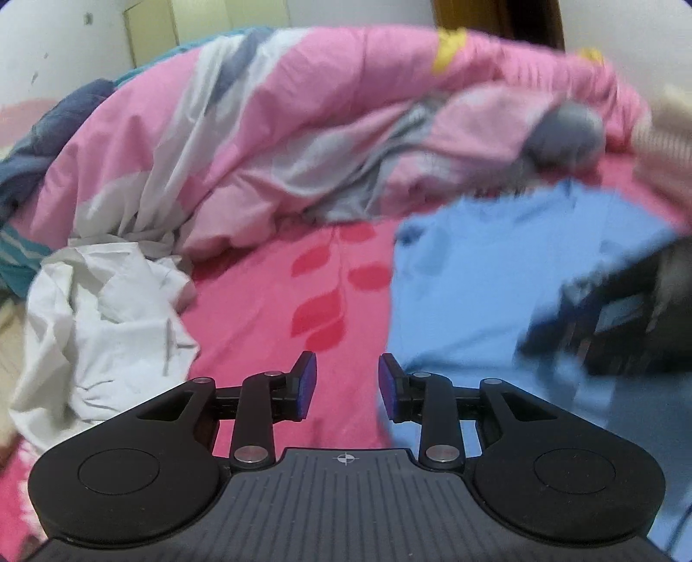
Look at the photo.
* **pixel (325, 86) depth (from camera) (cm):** 34.0
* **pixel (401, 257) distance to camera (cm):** 32.6
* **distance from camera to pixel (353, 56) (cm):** 34.0
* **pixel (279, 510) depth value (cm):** 4.9
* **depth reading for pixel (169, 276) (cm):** 29.7
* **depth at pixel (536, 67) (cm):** 44.9
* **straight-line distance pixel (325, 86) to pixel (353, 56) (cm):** 6.2
